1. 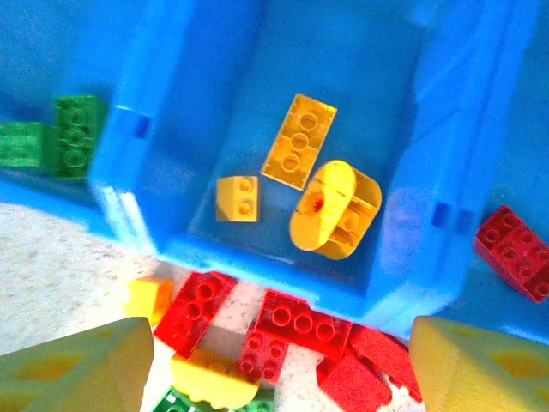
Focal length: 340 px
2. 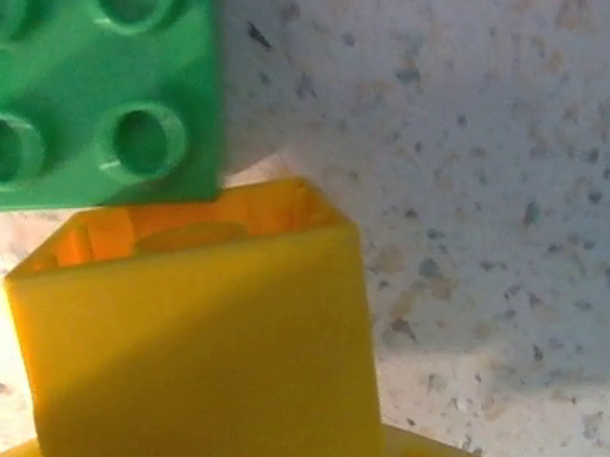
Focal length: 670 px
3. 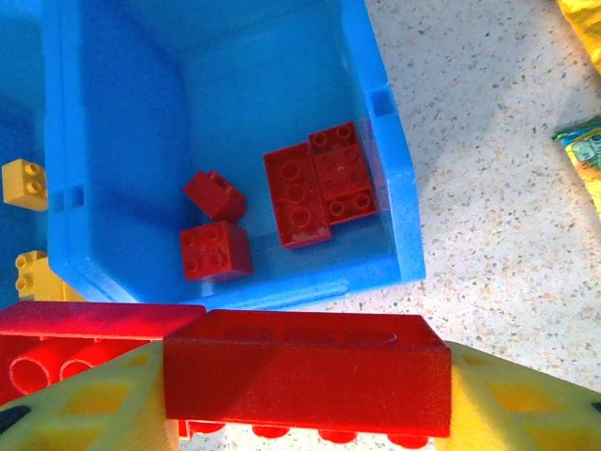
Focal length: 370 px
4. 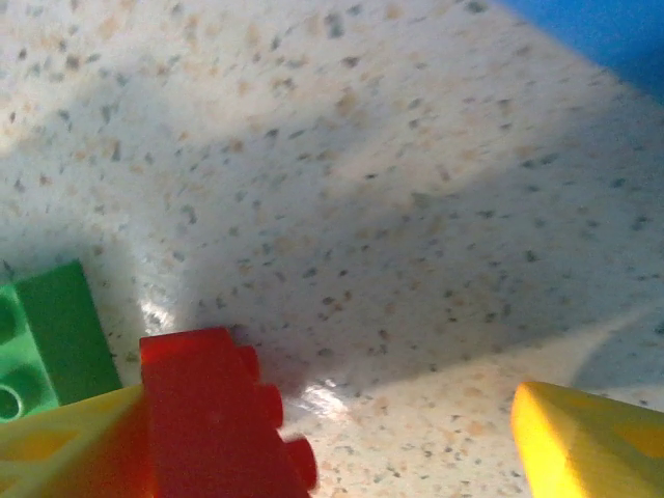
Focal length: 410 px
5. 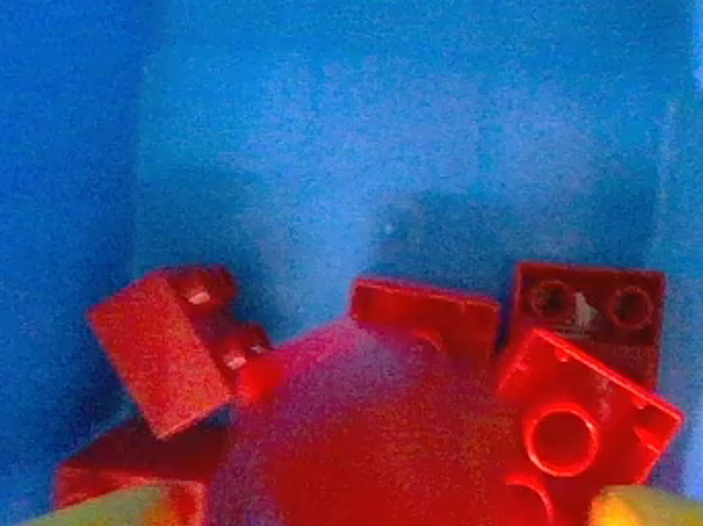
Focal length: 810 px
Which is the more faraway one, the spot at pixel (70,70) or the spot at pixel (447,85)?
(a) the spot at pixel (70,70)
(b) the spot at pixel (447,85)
(b)
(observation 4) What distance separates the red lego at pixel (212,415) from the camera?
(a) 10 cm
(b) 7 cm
(b)
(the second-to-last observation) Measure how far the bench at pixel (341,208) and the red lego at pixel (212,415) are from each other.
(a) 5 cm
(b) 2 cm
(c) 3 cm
(a)
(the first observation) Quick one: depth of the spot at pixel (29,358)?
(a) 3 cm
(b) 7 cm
(b)
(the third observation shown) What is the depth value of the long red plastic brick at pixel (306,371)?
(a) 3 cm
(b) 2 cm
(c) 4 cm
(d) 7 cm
(d)
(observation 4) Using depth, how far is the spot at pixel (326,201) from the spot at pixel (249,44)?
4 cm
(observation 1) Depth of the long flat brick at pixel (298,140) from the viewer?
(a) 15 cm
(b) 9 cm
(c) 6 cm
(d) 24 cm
(d)
